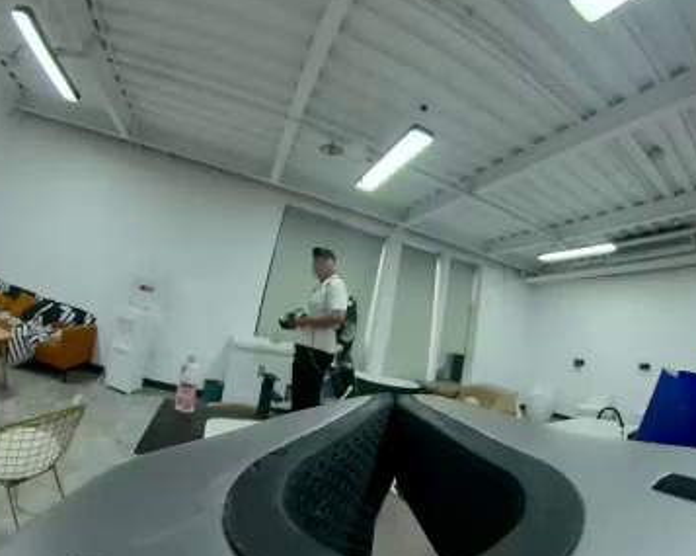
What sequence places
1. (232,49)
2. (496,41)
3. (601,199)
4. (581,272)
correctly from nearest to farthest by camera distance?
(496,41), (232,49), (601,199), (581,272)

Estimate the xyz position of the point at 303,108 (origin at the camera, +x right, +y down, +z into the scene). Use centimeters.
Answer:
(-39.1, -137.3, 217.7)

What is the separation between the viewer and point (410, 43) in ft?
4.932

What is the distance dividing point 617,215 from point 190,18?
460.5cm

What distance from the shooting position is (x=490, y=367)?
15.250 ft

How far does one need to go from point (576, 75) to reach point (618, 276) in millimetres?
3894

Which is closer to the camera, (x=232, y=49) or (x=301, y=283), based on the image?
(x=232, y=49)

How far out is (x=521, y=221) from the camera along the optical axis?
3.527m

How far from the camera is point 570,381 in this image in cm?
408.0

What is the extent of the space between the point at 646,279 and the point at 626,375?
59.21 inches

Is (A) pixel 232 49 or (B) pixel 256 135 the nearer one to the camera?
(A) pixel 232 49

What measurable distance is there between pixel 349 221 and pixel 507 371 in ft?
12.645

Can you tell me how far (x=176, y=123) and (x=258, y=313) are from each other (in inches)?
95.94

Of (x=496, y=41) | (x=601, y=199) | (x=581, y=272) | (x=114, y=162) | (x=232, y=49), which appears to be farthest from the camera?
(x=581, y=272)

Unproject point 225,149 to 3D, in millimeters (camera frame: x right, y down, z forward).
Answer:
(-1547, -1559, 3347)

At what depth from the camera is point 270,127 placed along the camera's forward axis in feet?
9.049

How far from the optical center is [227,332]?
11.395ft

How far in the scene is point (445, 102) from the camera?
1.943m

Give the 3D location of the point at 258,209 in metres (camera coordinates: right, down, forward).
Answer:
(-1.176, -0.873, 3.722)

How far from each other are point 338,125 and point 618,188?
298.4cm

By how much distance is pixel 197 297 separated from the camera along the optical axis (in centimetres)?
339.6

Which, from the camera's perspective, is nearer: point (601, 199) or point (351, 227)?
point (601, 199)

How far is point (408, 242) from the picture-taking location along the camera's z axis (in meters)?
4.452
